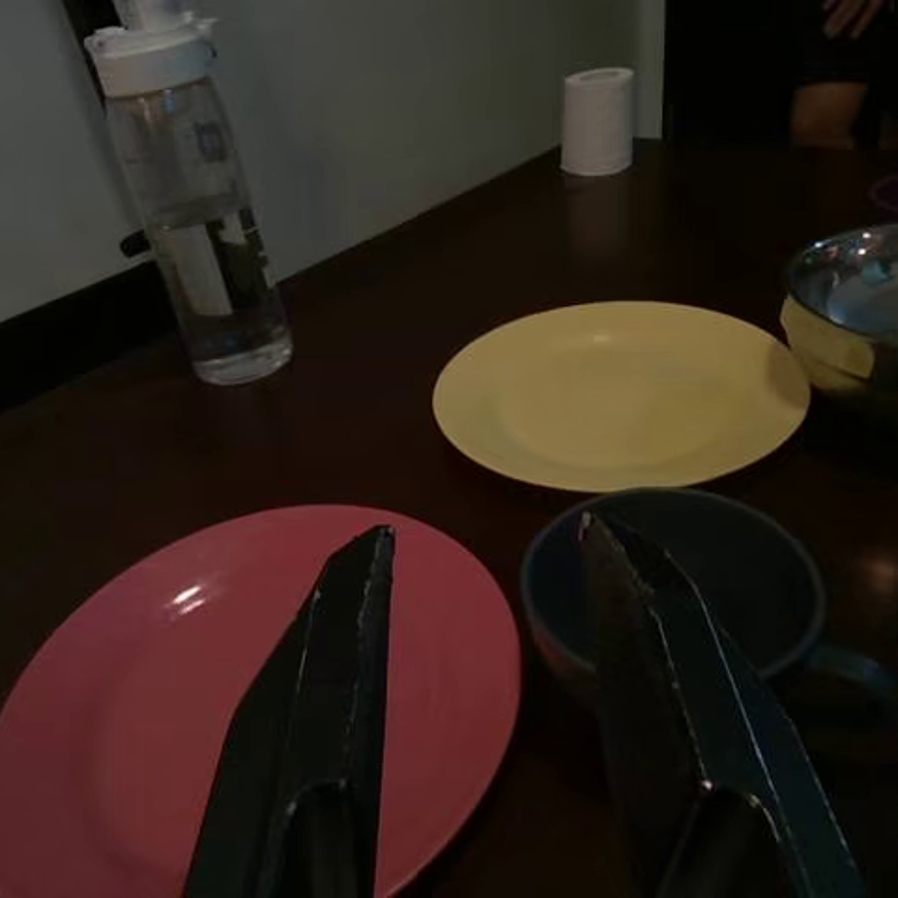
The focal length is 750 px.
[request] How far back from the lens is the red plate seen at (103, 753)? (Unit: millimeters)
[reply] 281 mm
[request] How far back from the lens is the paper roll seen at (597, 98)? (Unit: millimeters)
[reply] 765 mm
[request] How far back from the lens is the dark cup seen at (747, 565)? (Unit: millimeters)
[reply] 264 mm
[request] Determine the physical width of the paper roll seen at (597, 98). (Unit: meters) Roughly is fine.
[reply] 0.07 m
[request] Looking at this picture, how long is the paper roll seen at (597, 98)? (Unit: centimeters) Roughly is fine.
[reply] 10 cm
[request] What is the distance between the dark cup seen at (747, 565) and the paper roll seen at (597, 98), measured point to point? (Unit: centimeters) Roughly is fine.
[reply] 64 cm
